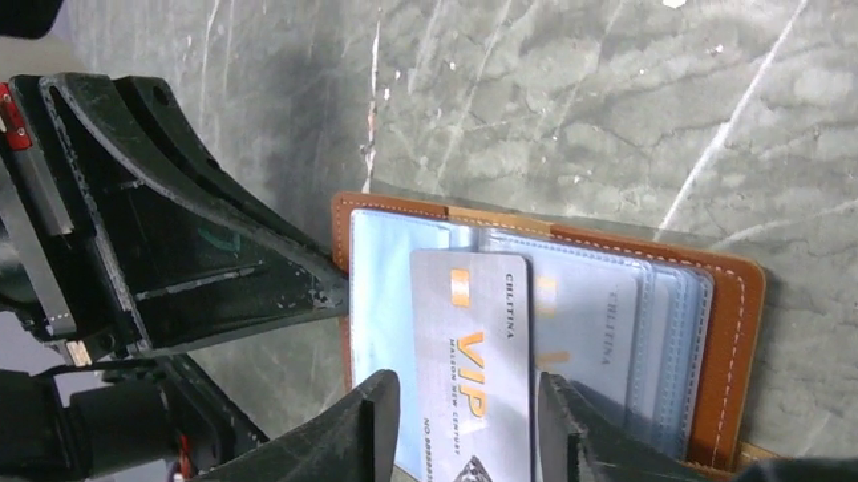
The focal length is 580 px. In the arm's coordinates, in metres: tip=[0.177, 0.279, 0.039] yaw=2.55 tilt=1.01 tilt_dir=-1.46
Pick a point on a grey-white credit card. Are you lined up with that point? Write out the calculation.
Grey-white credit card: at (469, 284)
Where the gripper would land if lowered vertically: (517, 374)
Offset right in the picture ≈ -0.018 m
Offset up in the picture ≈ 0.024 m
Picture right, in the arm's axes = (cos(yaw), sin(yaw)) = (cos(2.55), sin(2.55)) = (-0.830, 0.558)
Picture up, in the arm's axes = (-sin(yaw), cos(yaw)) = (-0.558, -0.830)
Move = offset right × picture right + offset up × picture up = -0.018 × (-0.830, 0.558) + 0.024 × (-0.558, -0.830) = (0.002, -0.030) m
Goal = tip + move = (0.177, 0.279) + (0.002, -0.030) = (0.179, 0.249) m
Length of the move = √(0.002² + (-0.030)²) = 0.030 m
Lined up (within 0.02 m)? 0.030 ≥ 0.02, so no
